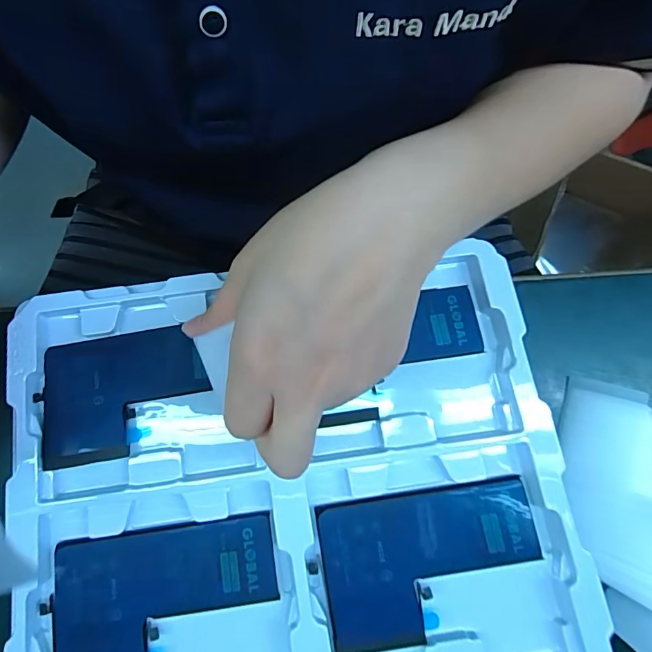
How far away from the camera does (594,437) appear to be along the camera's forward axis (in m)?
0.30

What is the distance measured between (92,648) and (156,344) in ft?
0.48

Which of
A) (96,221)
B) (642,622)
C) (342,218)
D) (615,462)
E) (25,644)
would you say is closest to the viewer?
(342,218)

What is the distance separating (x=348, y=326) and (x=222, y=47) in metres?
0.13

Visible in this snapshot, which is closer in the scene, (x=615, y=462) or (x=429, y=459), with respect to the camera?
(x=429, y=459)

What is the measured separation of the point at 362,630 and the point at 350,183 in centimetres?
21.1

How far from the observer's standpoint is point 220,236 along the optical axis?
34.4 cm

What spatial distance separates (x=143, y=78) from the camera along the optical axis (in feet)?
0.59

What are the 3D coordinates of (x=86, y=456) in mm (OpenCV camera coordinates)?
(-127, 67, 217)

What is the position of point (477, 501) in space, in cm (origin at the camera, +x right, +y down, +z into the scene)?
(7.3, 8.7, 24.8)

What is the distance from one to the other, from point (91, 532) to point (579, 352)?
12.55 inches

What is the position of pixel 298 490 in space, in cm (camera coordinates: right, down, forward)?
(-1.8, 8.1, 22.9)

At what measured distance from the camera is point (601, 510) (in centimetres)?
28.5

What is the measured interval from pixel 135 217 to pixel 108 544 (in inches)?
11.21

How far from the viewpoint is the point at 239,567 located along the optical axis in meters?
0.22

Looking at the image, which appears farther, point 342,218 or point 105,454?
point 105,454

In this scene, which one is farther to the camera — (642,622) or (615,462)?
(615,462)

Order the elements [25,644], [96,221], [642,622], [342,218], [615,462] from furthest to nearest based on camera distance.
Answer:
[96,221] → [615,462] → [642,622] → [25,644] → [342,218]

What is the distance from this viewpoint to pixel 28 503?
0.20 meters

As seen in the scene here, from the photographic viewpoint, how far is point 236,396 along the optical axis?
188 millimetres

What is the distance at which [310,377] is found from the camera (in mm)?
178

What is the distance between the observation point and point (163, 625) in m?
0.22

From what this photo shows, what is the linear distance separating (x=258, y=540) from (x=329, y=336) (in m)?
0.12
